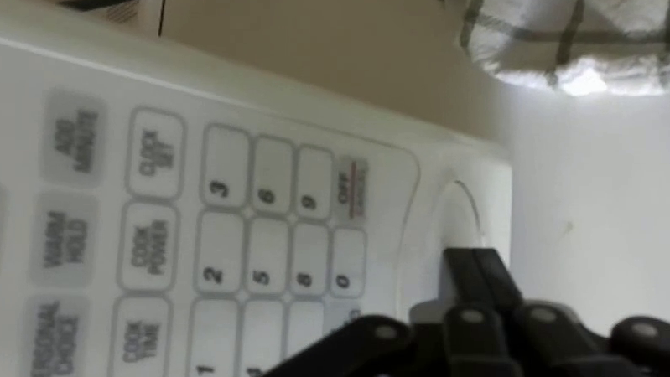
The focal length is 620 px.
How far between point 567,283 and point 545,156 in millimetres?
47

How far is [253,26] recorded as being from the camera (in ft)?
1.35

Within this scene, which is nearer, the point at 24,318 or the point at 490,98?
the point at 24,318

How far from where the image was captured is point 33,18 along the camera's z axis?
118mm

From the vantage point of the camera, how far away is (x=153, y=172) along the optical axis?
0.13 m

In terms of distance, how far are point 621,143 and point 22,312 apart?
0.18m

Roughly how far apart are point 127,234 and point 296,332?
1.85 inches

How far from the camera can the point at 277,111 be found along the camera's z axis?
149 mm

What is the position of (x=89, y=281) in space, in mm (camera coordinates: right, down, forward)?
(-47, 18, 118)

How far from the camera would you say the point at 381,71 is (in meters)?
0.30

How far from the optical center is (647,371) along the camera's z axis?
111mm

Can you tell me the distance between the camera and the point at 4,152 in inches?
4.36

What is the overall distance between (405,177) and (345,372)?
0.08 m

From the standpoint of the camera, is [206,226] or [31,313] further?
[206,226]

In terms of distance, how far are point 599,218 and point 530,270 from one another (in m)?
0.03

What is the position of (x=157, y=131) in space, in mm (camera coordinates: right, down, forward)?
(-37, -12, 129)

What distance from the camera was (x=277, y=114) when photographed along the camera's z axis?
149mm

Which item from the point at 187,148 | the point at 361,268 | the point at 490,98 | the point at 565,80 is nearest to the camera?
the point at 187,148

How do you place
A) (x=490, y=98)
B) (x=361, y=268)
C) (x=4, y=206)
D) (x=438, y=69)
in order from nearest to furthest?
1. (x=4, y=206)
2. (x=361, y=268)
3. (x=490, y=98)
4. (x=438, y=69)

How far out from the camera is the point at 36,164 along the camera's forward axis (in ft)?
0.37

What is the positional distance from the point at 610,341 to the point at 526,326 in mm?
17

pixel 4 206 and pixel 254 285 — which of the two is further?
pixel 254 285

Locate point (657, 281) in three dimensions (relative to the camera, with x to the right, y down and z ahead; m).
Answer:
(0.098, 0.028, 0.183)
